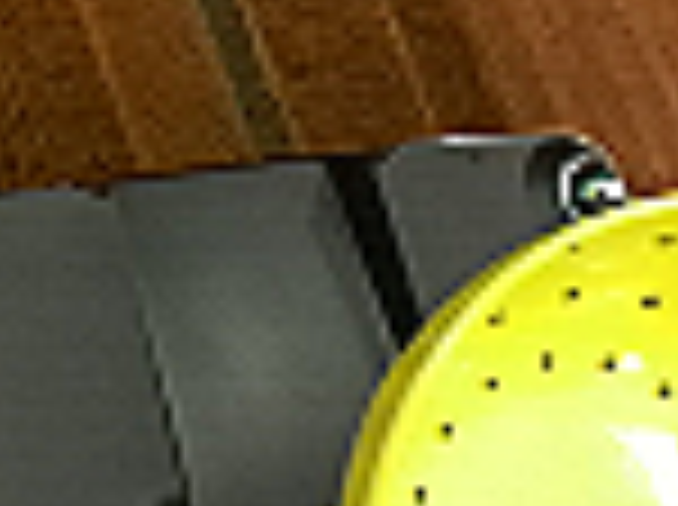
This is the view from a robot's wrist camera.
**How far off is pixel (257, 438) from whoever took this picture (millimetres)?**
It's roughly 509mm from the lens.

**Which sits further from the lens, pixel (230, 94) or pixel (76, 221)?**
That would be pixel (230, 94).

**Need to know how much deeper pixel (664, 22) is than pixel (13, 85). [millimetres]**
by 529mm

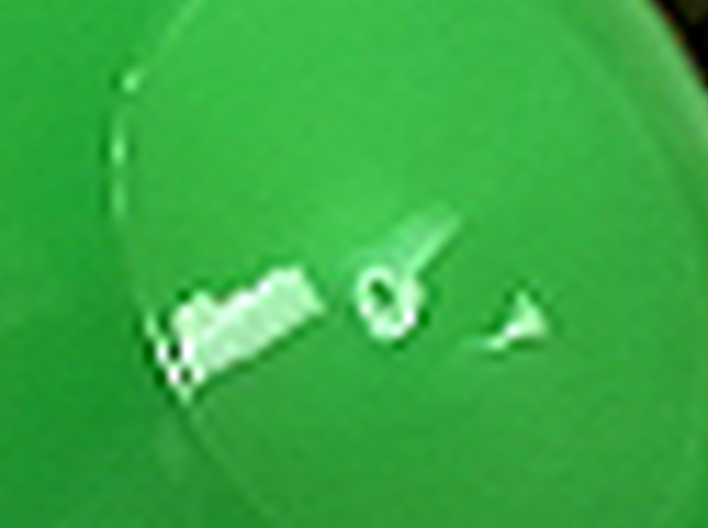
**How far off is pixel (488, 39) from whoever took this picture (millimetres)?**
It's roughly 136mm from the lens.

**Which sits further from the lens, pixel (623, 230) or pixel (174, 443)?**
That would be pixel (174, 443).

